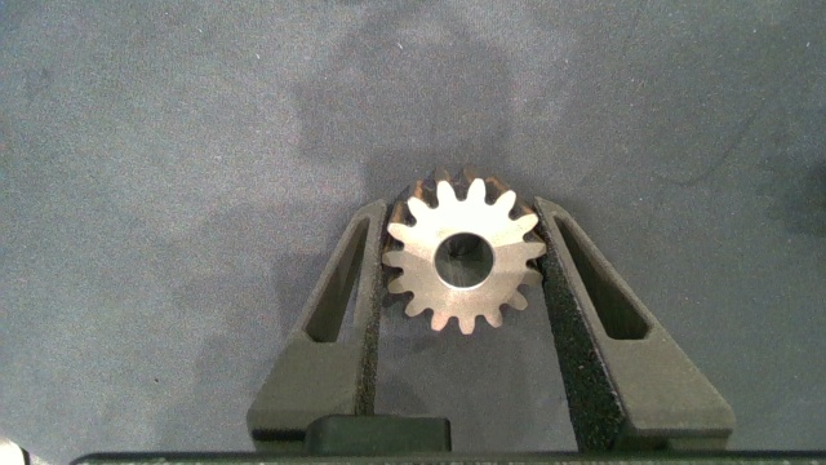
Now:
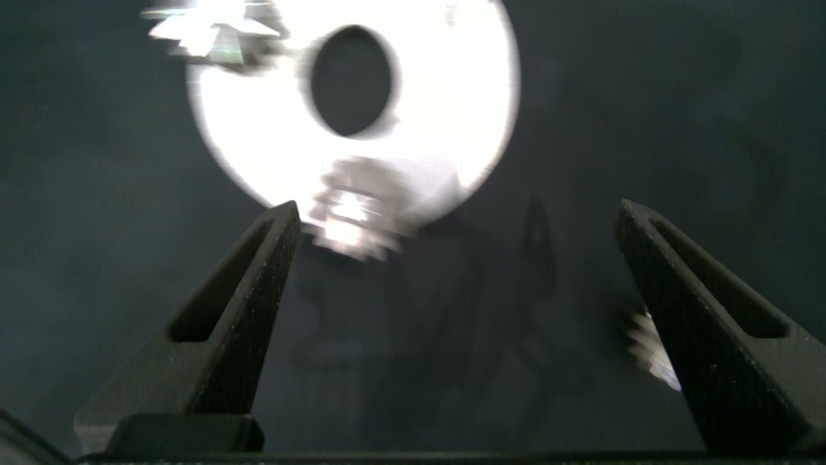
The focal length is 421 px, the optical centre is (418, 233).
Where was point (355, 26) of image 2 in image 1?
out of view
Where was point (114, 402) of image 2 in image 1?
on the gripper
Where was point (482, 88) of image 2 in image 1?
out of view
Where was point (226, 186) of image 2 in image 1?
out of view
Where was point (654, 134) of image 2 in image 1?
out of view
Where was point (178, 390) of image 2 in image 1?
on the gripper
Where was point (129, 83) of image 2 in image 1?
out of view
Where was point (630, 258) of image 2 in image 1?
on the gripper
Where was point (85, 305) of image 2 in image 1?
out of view
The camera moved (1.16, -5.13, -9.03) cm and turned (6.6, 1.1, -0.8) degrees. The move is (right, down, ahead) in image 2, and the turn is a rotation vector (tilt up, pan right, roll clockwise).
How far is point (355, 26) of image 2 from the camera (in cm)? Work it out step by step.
Match in image 1: out of view, so can't triangulate
Depth by eye ≈ 18.3 cm
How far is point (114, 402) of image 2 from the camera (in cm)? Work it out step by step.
Match in image 1: it moves with the camera, so can't triangulate
Depth by eye ≈ 6.6 cm
